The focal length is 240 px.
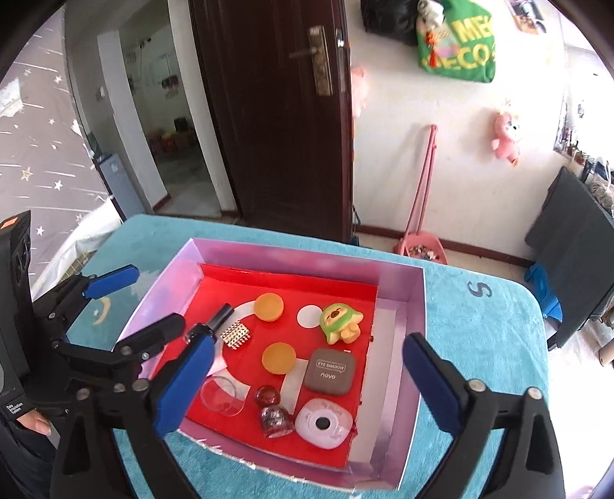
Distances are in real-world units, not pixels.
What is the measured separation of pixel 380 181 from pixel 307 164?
43.7cm

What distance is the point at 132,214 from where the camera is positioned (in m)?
1.866

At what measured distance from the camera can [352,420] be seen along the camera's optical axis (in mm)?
179

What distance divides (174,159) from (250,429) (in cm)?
419.0

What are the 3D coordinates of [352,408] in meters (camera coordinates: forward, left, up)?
(0.199, -0.046, -0.158)

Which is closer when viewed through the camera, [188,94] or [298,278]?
[298,278]

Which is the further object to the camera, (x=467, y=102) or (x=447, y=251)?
(x=447, y=251)

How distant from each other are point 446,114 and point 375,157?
0.424 metres

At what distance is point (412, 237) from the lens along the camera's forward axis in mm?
1245

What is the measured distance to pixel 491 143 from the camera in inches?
30.95

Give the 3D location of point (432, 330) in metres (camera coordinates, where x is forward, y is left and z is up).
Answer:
(0.251, -0.154, -0.097)

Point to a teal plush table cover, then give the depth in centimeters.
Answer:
[471,309], 26.1 centimeters

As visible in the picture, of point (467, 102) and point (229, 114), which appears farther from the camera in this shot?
point (229, 114)

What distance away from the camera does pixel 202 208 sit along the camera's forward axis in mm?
1968

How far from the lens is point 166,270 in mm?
279

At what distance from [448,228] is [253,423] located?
1352mm

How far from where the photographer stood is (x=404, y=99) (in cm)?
84.1

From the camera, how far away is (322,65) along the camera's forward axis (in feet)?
2.005
